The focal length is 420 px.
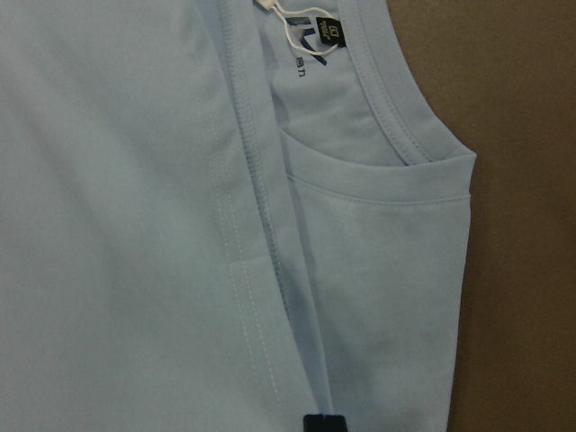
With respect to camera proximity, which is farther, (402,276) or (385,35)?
(385,35)

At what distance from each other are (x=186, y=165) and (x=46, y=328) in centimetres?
11.1

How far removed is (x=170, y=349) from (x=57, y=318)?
65 millimetres

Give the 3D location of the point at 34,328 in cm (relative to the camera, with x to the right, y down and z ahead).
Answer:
(-13.3, 6.0, 21.6)

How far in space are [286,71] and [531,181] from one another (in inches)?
5.09

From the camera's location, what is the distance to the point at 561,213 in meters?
0.181

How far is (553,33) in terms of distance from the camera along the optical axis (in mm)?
196

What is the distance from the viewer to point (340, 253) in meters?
0.195

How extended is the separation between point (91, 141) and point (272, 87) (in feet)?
0.344

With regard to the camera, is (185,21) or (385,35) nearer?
(385,35)

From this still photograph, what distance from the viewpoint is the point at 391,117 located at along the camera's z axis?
20.4 cm

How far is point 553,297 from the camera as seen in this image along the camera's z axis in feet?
0.578

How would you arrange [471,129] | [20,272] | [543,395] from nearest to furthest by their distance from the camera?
[543,395] < [471,129] < [20,272]

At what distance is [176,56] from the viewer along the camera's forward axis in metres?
0.231

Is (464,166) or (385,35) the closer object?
(464,166)

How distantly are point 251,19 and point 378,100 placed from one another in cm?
8.4

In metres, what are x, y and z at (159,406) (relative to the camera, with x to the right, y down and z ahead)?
(-0.061, 0.091, 0.197)

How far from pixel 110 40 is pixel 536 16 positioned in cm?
22.7

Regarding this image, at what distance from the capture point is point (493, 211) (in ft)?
0.613

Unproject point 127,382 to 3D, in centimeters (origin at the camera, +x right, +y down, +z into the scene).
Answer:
(-7.9, 8.2, 20.2)

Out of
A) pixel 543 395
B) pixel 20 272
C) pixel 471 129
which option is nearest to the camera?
pixel 543 395

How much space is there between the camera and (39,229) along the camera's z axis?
8.91 inches

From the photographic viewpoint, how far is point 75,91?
0.783ft
